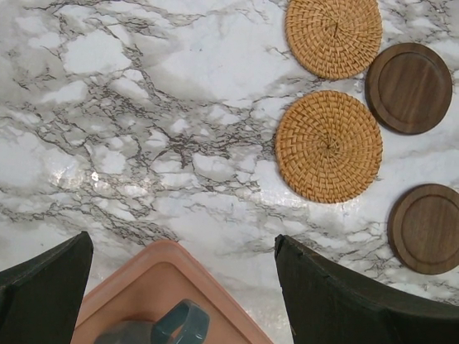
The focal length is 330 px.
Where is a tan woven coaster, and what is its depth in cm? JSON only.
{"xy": [327, 140], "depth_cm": 30.7}
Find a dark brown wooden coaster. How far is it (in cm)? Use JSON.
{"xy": [408, 80], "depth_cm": 31.4}
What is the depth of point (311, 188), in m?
0.305
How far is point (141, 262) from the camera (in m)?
0.262
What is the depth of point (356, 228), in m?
0.314
